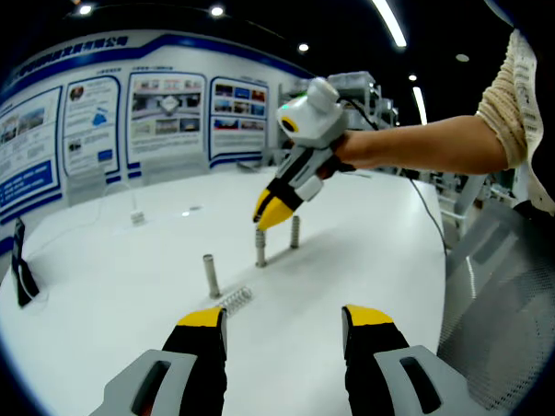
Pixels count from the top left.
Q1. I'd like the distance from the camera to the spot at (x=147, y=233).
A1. About 363 millimeters

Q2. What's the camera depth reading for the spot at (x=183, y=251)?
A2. About 308 millimeters

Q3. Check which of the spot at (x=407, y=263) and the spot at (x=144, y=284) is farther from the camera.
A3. The spot at (x=407, y=263)

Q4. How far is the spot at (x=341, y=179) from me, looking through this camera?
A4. About 1060 millimeters

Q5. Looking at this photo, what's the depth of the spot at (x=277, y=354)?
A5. About 142 millimeters

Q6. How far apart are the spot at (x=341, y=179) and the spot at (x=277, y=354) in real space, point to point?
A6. About 1031 millimeters

